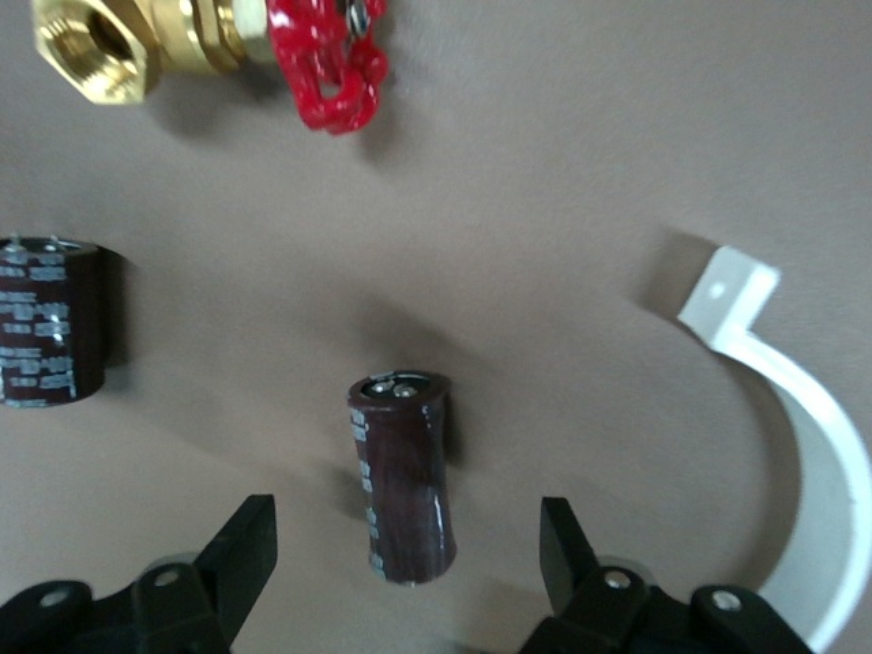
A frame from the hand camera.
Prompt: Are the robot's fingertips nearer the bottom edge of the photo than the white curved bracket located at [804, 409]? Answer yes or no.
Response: Yes.

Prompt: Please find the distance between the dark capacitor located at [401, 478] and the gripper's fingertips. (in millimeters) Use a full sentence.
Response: Measured from the fingertips, the dark capacitor located at [401, 478] is 21 millimeters away.

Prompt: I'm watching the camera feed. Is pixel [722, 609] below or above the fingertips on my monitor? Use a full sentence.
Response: Pixel [722, 609] appears below the fingertips in the photo.

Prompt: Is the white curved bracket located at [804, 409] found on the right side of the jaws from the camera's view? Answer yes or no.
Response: Yes

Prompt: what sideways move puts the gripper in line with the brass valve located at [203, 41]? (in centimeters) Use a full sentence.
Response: The sideways correction needed to align the end effector with the brass valve located at [203, 41] is 4 centimeters to the left.

